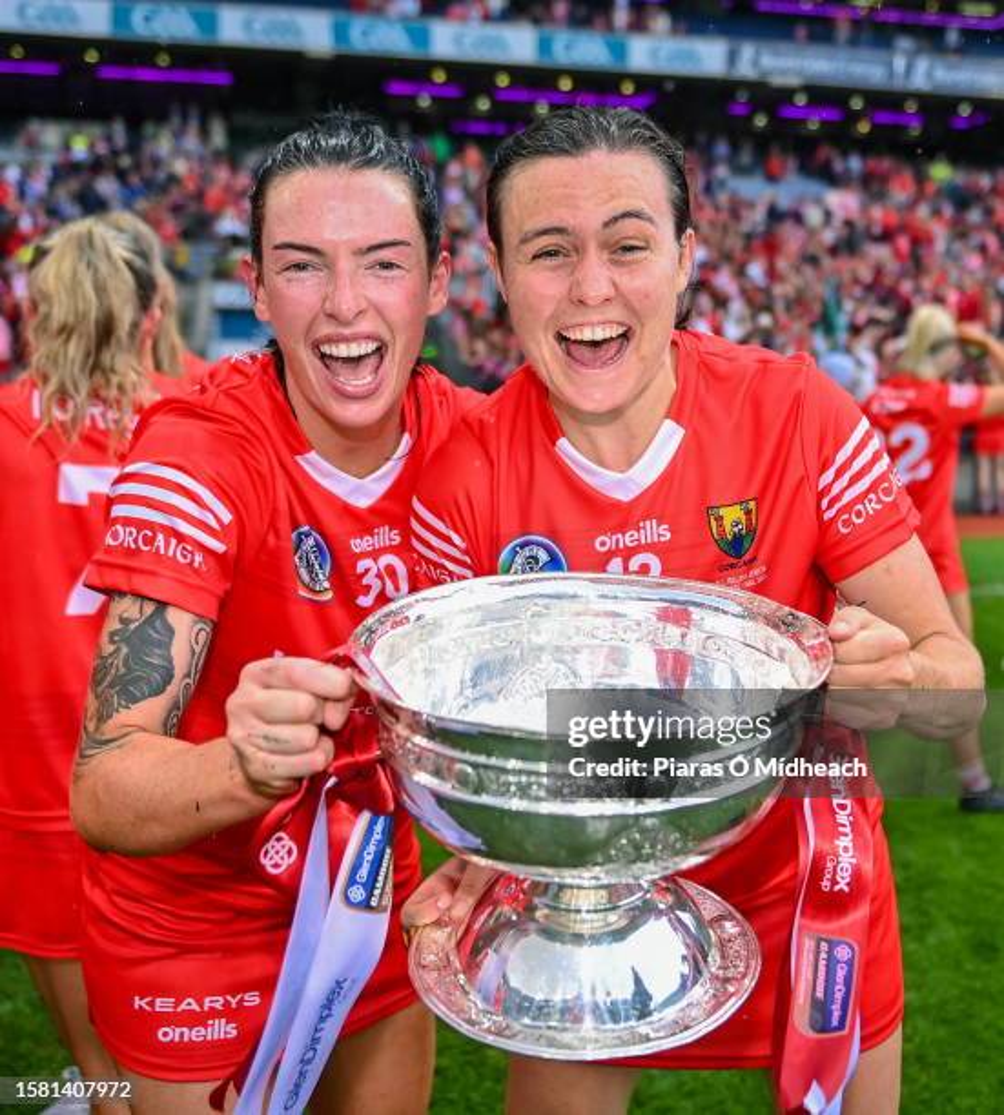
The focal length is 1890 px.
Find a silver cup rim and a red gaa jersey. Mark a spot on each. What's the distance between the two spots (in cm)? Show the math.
Silver cup rim: at (565, 583), depth ~ 140.9 cm
Red gaa jersey: at (713, 523), depth ~ 163.8 cm
Offset in the image plane ~ 14.4 cm
Depth offset = 163.8 - 140.9 = 22.9 cm
Distance = sqrt(offset in the image plane**2 + depth offset**2) = sqrt(14.4**2 + 22.9**2) = 27.1 cm
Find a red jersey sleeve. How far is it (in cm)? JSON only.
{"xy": [181, 509], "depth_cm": 156.4}
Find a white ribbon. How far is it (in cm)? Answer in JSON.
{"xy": [321, 961], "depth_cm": 139.6}
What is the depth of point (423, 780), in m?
1.23
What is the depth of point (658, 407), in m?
1.67
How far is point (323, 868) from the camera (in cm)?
140.8
